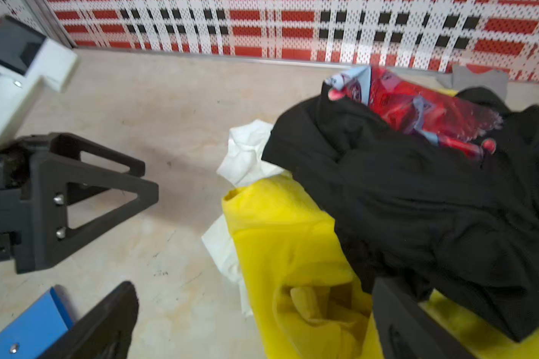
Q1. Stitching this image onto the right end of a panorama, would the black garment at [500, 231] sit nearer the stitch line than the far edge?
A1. no

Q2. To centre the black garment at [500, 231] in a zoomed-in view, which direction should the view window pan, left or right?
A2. right

